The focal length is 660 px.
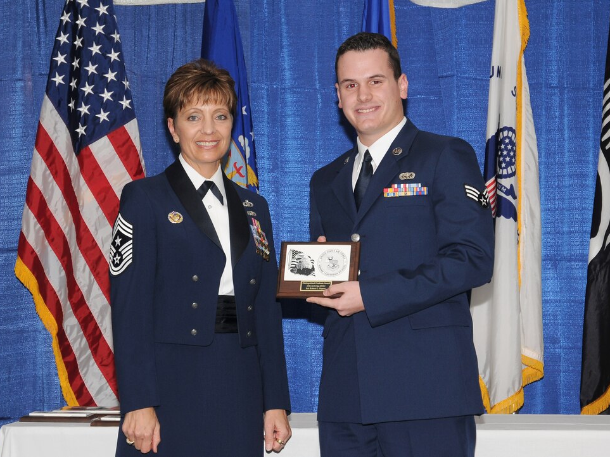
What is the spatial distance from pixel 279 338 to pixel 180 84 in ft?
3.08

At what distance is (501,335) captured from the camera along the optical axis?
371 cm

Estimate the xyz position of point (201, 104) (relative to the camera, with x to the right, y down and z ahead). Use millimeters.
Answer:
(-350, -419, 2239)

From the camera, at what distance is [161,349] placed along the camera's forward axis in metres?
2.03

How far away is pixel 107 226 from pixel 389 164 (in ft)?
7.35

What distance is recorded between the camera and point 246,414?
6.85ft

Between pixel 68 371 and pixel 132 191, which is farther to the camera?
pixel 68 371

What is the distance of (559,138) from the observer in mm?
4108

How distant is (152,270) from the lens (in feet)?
6.73

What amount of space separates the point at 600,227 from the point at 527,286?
1.70 ft

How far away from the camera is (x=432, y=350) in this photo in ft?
6.62

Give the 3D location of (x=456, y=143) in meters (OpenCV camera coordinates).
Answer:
(0.49, -0.28, 2.15)

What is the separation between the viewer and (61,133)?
3894 mm

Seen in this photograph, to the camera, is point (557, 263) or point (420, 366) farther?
point (557, 263)

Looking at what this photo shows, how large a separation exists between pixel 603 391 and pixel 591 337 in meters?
0.30

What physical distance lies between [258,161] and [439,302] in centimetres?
236

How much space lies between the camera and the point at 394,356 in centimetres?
203

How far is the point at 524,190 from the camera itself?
3882 mm

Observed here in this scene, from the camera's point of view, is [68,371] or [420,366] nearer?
[420,366]

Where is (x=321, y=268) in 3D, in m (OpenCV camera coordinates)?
(0.05, 0.13, 2.08)

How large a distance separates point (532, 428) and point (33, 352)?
9.67ft
